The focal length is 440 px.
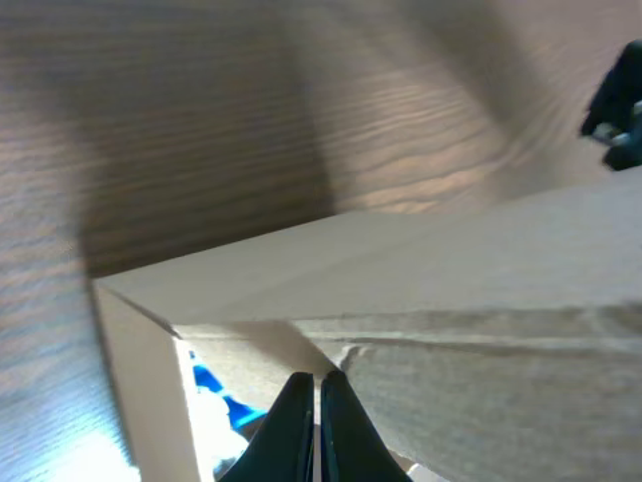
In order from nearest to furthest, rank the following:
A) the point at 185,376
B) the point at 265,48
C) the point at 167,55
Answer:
the point at 185,376 → the point at 167,55 → the point at 265,48

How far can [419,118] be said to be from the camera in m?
0.411

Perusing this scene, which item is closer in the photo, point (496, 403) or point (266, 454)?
point (266, 454)

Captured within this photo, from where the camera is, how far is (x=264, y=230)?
0.311 m

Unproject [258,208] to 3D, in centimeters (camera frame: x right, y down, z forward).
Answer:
(-4.4, -2.3, 31.0)

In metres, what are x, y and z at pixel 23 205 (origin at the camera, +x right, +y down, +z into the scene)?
(-0.159, -0.019, 0.229)

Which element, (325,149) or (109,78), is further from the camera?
(325,149)

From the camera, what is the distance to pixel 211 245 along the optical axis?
289 millimetres

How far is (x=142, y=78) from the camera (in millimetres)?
266

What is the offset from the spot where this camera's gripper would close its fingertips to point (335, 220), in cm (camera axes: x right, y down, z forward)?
(1.2, -4.9, 22.8)

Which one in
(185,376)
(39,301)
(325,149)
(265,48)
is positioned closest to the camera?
(185,376)

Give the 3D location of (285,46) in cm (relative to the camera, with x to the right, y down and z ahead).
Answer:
(-2.7, -14.7, 32.7)

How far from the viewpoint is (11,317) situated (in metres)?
0.224

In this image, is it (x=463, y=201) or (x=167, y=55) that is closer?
(x=167, y=55)

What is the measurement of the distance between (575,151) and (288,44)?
1.499 ft

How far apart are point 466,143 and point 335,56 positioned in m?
0.177

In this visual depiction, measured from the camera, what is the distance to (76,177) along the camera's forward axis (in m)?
0.244

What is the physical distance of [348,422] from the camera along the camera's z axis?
0.069m

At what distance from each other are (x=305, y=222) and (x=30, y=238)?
178 millimetres

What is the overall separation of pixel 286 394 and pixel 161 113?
9.44 inches

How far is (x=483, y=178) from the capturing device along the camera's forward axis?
467 mm

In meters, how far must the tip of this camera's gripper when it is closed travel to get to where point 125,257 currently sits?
0.201

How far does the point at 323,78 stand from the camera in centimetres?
34.7

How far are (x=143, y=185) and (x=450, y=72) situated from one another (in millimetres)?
326

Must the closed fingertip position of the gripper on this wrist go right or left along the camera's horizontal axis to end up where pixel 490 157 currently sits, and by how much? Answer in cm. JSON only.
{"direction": "right", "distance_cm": 18.7}

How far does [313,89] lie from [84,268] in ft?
0.688

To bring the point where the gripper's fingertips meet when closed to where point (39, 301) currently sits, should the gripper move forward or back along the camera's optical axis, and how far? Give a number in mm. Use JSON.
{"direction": "forward", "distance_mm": 136}
